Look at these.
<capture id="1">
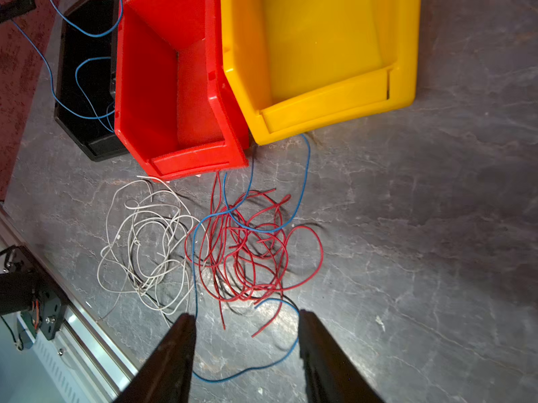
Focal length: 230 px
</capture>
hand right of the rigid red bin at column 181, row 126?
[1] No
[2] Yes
2

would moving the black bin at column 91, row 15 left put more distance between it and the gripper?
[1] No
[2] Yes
2

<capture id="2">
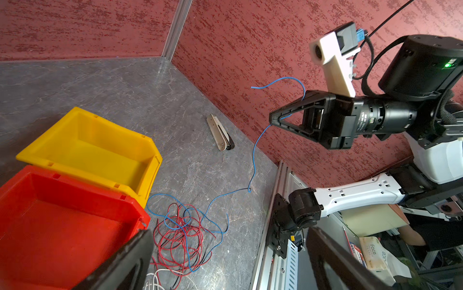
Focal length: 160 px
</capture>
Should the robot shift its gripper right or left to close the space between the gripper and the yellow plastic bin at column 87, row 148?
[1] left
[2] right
1

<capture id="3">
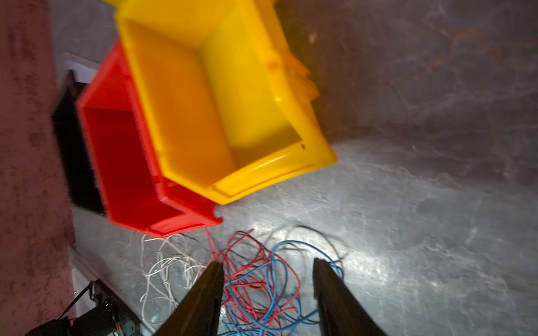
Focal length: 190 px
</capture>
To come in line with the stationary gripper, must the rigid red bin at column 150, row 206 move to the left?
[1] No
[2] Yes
1

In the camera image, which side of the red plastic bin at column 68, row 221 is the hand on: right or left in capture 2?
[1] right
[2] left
1

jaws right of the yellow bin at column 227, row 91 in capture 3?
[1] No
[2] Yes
2

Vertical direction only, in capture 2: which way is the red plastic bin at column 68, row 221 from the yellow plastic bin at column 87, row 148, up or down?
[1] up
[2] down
2

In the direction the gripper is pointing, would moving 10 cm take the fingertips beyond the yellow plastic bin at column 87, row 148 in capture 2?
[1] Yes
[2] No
2

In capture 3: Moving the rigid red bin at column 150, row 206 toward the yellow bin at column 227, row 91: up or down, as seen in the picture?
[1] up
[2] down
1

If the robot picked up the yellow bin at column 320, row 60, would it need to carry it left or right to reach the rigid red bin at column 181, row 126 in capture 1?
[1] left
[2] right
1

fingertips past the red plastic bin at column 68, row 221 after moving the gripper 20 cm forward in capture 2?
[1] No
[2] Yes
2

